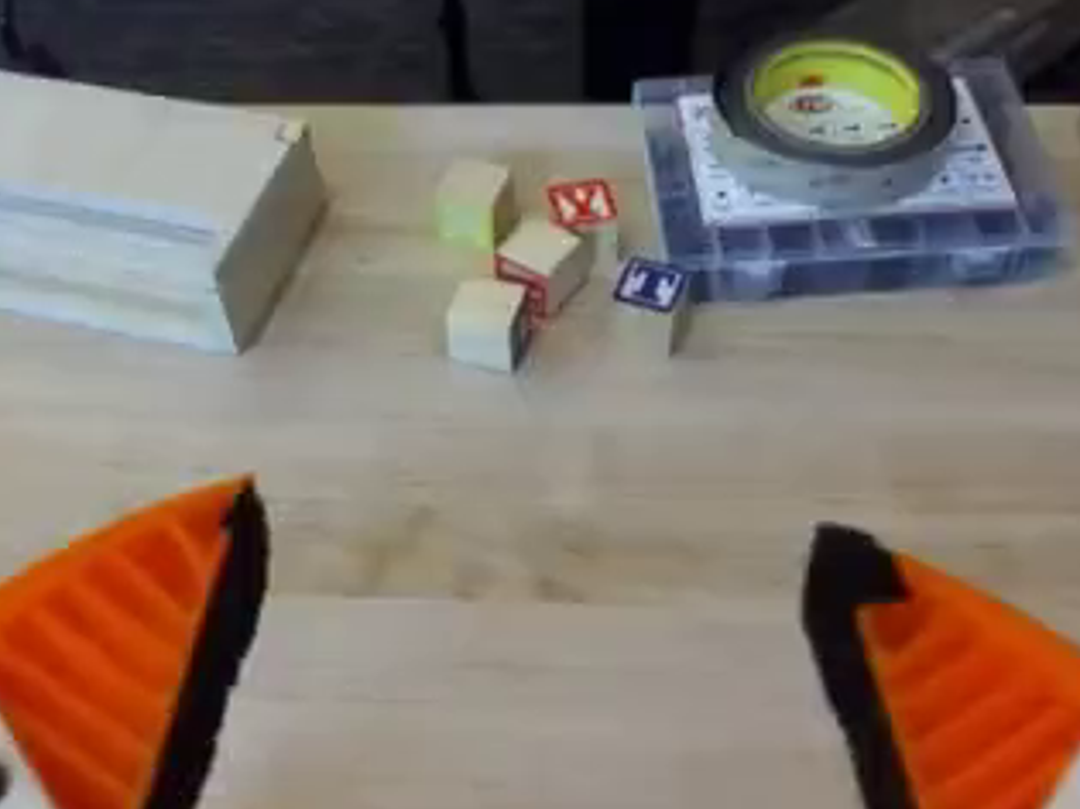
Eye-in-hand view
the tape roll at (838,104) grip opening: 10.8 centimeters
